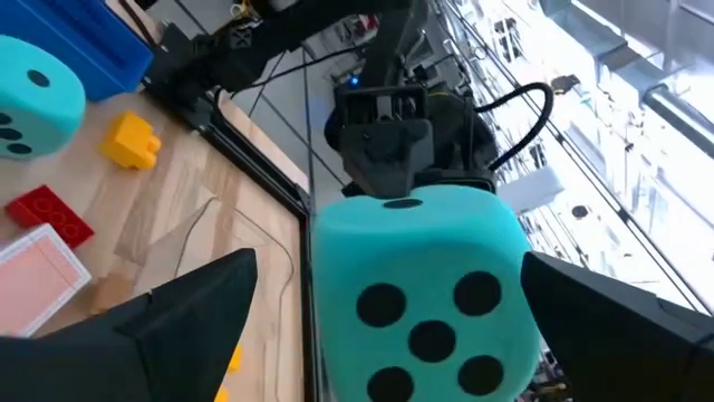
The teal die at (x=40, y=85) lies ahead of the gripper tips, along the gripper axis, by 247 millimeters.
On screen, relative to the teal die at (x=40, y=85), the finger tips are lower.
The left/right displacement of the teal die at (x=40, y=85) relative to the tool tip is 298 millimeters left.
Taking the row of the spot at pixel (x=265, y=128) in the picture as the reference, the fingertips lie below it.
